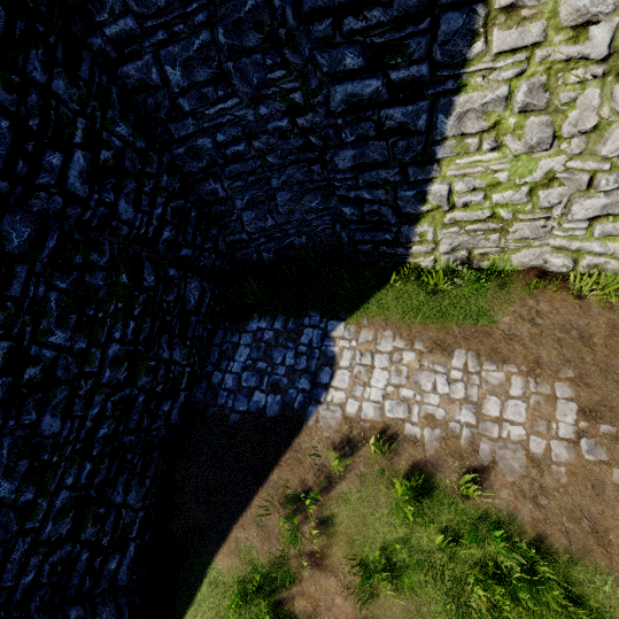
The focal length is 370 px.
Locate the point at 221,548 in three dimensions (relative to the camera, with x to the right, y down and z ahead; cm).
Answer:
(-146, 389, 608)

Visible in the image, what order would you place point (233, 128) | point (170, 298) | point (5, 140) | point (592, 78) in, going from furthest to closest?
1. point (170, 298)
2. point (233, 128)
3. point (592, 78)
4. point (5, 140)

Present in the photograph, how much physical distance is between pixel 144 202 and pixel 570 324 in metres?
7.34

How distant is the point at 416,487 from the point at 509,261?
4.31m

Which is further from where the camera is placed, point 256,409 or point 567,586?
point 256,409

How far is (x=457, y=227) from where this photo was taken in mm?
6563

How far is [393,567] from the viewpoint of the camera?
5.71 m

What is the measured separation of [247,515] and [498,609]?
3.74m

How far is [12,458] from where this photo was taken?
184 inches

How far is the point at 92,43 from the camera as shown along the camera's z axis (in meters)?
4.96

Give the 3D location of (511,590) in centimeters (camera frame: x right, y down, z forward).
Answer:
(254, 355, 496)

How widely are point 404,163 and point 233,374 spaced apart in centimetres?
496

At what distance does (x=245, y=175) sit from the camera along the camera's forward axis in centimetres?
655

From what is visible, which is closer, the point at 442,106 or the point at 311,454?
the point at 442,106

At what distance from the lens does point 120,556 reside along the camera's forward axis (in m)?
6.04

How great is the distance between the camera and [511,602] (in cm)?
526

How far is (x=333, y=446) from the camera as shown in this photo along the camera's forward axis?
6.35 meters

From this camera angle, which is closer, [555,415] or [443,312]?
[555,415]

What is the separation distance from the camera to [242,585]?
5.80m

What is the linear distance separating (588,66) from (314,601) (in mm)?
8133

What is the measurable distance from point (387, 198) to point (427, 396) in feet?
11.3

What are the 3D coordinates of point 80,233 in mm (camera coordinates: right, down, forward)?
(-3391, -1127, 5208)

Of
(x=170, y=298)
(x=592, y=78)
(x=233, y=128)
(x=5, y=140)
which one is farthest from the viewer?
(x=170, y=298)
